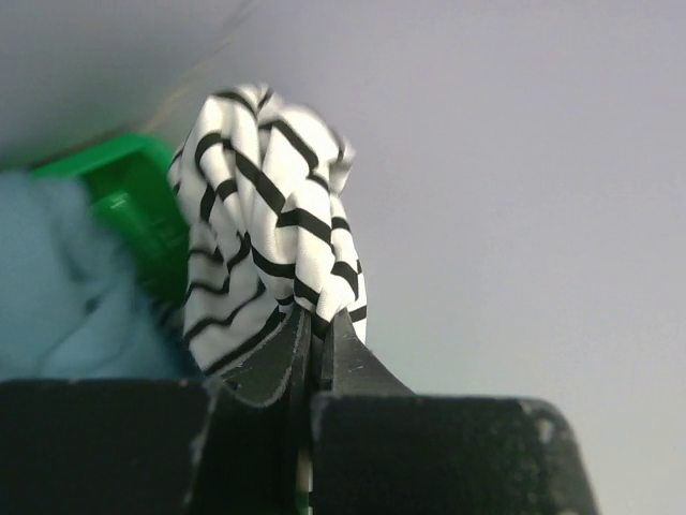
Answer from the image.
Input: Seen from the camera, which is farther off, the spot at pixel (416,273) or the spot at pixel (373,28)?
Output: I'd go with the spot at pixel (416,273).
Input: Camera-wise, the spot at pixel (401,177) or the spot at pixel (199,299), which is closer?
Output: The spot at pixel (199,299) is nearer the lens.
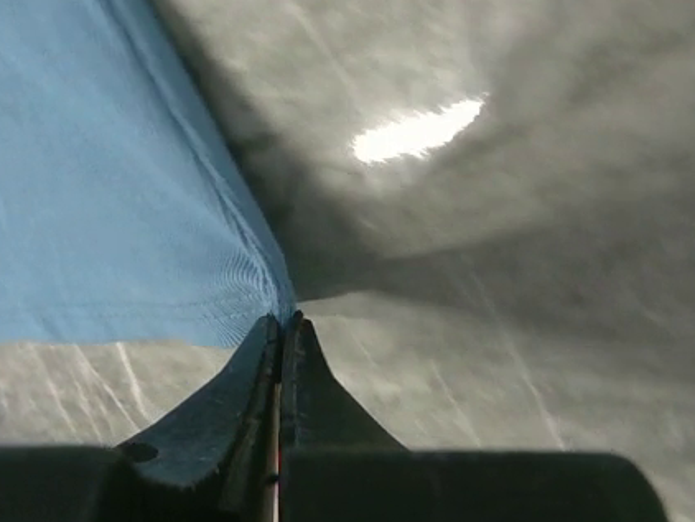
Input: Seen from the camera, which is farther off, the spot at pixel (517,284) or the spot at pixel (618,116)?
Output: I'd go with the spot at pixel (517,284).
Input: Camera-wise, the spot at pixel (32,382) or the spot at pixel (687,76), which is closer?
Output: The spot at pixel (687,76) is nearer the lens.
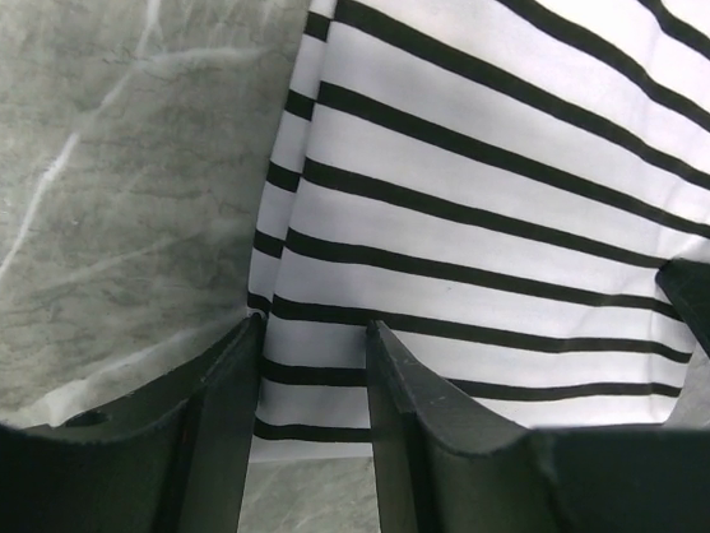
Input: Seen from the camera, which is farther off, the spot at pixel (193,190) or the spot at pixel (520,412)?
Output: I'd go with the spot at pixel (520,412).
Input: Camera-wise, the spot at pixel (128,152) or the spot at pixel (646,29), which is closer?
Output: The spot at pixel (128,152) is nearer the lens.
